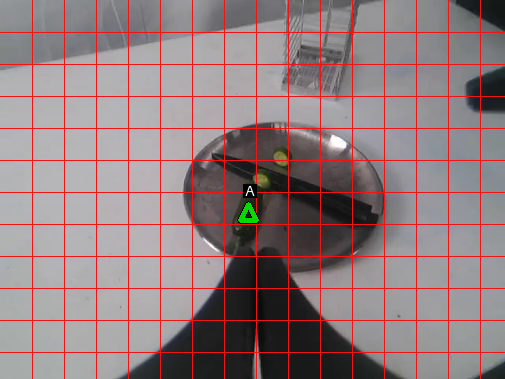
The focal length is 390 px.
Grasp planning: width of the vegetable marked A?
Roughly 3.2 centimeters.
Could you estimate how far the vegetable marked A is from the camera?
Roughly 46.4 centimeters.
